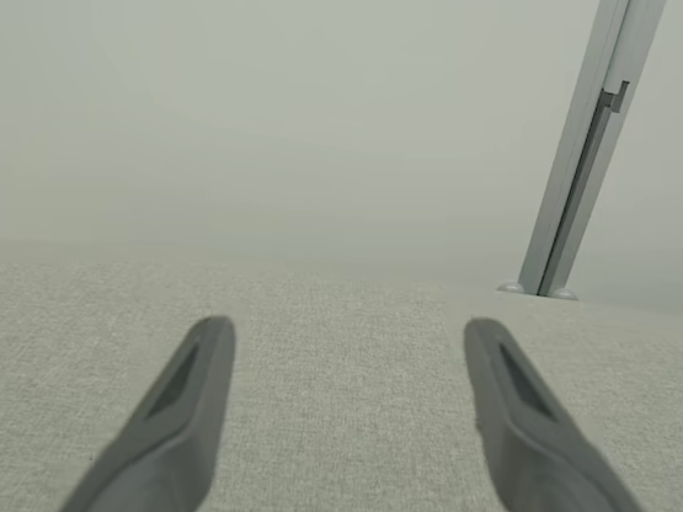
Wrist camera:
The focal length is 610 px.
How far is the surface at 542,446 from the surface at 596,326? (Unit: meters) 0.381 meters
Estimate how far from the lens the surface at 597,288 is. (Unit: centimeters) 76.8 centimeters
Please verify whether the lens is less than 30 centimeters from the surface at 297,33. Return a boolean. false
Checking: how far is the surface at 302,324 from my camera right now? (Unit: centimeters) 37.5 centimeters
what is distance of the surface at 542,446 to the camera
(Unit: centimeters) 7.3 centimeters
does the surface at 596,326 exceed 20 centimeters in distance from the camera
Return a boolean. true
